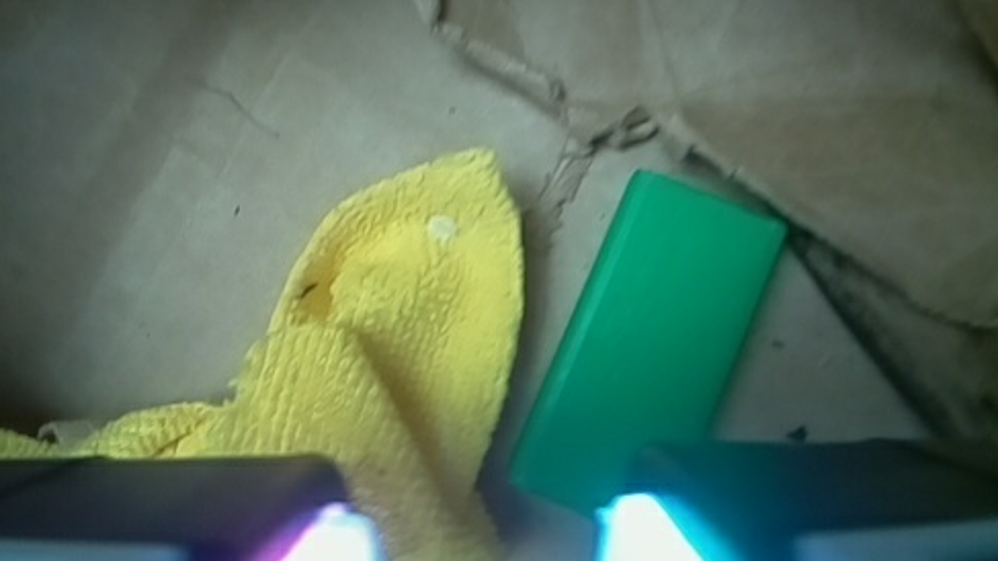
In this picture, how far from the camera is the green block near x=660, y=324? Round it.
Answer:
About 0.12 m.
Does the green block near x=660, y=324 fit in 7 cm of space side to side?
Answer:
Yes.
